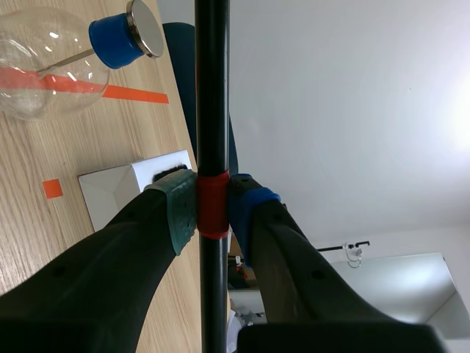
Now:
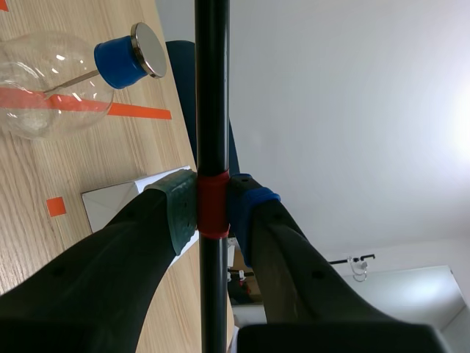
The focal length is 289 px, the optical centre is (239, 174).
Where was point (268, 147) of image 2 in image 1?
[266, 133]
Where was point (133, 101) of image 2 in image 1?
[129, 83]
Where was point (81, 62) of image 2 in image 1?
[76, 40]
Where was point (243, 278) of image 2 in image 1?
[239, 263]
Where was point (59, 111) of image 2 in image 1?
[54, 92]
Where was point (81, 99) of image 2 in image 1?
[76, 79]
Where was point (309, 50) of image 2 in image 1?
[309, 34]
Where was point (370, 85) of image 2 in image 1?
[370, 72]
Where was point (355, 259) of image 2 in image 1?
[350, 246]
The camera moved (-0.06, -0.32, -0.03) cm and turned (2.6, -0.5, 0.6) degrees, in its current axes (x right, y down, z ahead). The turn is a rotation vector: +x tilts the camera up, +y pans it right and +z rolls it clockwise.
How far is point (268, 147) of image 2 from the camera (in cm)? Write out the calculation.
Match in image 1: (266, 133)
Lens distortion: small
Corrected for the turn = (266, 133) rotated by (-2.6, 0.5, -0.6) degrees = (268, 146)
Shift in y = 146 − 147 = -1 px, too small to triangulate
Estimated depth ≈ 169.6 cm
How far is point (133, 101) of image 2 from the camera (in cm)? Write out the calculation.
Match in image 1: (129, 83)
Lens distortion: small
Corrected for the turn = (129, 83) rotated by (-2.6, 0.5, -0.6) degrees = (132, 99)
Shift in y = 99 − 101 = -2 px, too small to triangulate
Estimated depth ≈ 48.3 cm
